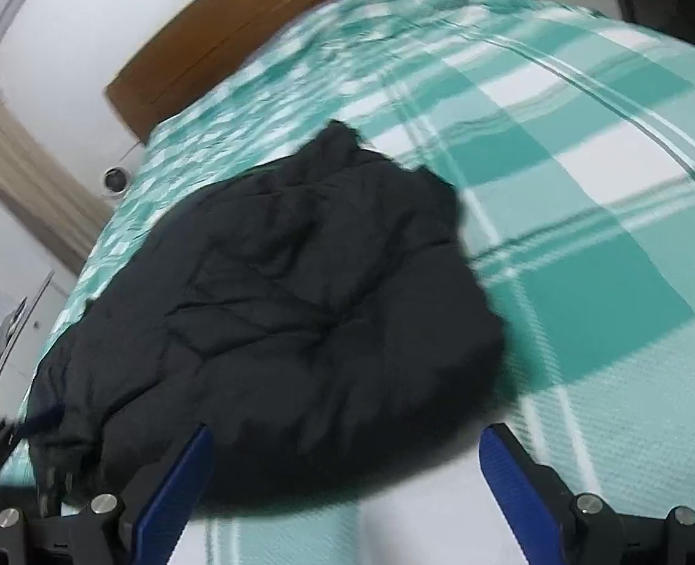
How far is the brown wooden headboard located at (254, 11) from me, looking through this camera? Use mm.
1355
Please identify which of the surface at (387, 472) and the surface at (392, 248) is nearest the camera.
surface at (387, 472)
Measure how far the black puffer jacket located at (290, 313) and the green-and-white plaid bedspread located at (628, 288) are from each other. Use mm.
165
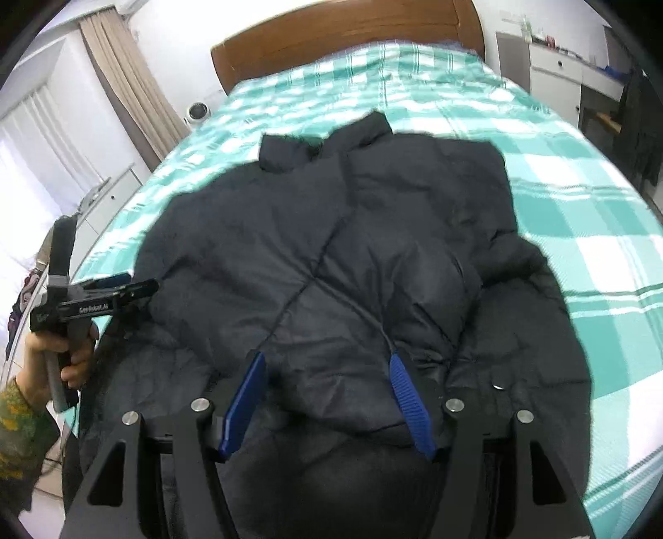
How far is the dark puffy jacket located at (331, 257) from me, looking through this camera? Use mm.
150
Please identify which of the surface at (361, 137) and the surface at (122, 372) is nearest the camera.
surface at (122, 372)
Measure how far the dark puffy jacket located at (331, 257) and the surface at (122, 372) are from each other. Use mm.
246
